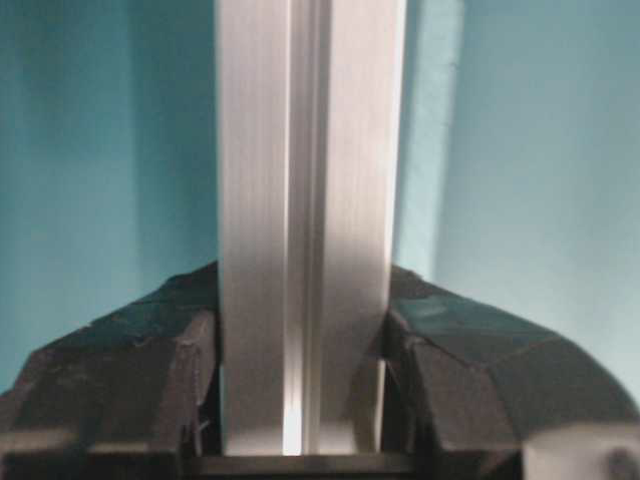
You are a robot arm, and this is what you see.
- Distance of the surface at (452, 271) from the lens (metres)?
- 0.234 metres
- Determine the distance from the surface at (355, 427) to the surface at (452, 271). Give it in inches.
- 5.1 inches
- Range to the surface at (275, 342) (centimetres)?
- 11.0 centimetres
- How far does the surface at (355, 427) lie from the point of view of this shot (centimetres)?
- 11.4 centimetres
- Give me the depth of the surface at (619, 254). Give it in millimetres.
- 231 millimetres
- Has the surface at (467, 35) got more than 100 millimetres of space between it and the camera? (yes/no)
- yes
